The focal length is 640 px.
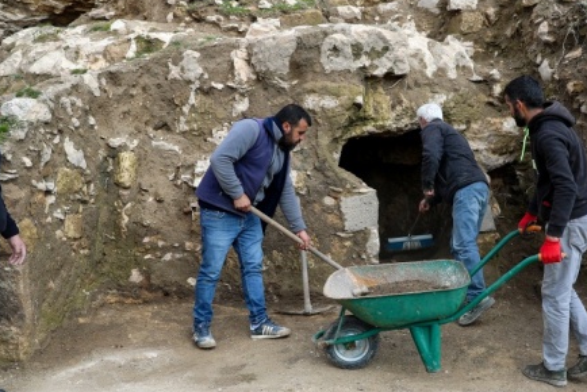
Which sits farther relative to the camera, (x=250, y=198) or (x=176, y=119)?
(x=176, y=119)

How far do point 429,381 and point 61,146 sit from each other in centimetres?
308

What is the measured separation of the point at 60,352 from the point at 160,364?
2.30 feet

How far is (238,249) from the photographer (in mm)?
4552

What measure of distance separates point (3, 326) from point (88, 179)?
1.32 m

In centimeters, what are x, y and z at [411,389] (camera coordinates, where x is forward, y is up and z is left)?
(366, -113, -69)

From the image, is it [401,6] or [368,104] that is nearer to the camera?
[368,104]

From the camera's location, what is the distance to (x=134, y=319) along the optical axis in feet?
16.0

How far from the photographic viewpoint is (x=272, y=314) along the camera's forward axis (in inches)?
196

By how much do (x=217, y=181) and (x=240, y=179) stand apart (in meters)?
0.16

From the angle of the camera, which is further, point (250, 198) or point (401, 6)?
point (401, 6)

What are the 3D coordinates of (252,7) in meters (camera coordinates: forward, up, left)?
(6.56, 1.89, 0.40)

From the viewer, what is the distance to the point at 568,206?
3.33 metres

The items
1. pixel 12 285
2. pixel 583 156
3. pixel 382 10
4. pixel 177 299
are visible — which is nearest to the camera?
pixel 583 156

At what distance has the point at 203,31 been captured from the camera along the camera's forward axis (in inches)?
248

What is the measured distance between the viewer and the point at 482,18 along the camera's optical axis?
20.8 feet

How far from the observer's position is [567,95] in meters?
5.14

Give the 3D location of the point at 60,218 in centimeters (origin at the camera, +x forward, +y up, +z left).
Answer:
(477, -16, 163)

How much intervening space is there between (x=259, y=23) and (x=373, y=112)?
1.65m

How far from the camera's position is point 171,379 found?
3929 millimetres

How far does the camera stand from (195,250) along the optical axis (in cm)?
521

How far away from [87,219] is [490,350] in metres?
3.10

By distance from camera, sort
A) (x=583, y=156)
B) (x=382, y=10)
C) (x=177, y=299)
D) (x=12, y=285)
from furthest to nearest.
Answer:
(x=382, y=10)
(x=177, y=299)
(x=12, y=285)
(x=583, y=156)
